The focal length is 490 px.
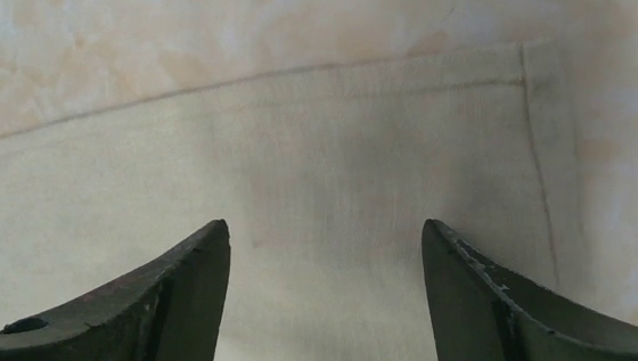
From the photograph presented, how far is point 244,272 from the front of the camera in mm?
204

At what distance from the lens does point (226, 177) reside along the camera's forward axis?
0.656 ft

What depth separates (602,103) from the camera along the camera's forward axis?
0.129 metres

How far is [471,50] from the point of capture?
0.473 feet

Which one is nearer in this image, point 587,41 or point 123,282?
point 123,282

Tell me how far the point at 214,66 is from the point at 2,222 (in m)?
0.184

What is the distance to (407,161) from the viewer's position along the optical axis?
160 mm

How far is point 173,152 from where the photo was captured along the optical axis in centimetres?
21.2

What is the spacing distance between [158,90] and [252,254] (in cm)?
8.0

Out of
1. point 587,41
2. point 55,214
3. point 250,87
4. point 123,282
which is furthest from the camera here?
point 55,214

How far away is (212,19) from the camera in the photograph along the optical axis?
0.623ft

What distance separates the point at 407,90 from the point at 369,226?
0.048 m

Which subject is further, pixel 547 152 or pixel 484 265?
pixel 547 152

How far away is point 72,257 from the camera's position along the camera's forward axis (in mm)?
261

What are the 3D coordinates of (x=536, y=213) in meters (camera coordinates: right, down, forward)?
(0.064, 0.010, 0.143)

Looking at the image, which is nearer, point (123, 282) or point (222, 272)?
point (123, 282)

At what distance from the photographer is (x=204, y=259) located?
0.122 m

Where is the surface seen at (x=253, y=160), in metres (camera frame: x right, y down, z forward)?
(-0.025, -0.008, 0.192)

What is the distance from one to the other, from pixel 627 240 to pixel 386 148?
2.95 inches

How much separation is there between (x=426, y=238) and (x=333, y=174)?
0.043 metres

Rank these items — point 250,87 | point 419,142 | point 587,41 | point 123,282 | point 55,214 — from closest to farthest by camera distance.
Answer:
point 123,282 < point 587,41 < point 419,142 < point 250,87 < point 55,214

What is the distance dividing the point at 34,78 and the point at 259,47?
0.141m

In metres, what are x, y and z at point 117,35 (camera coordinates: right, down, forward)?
(-0.089, -0.064, 0.217)
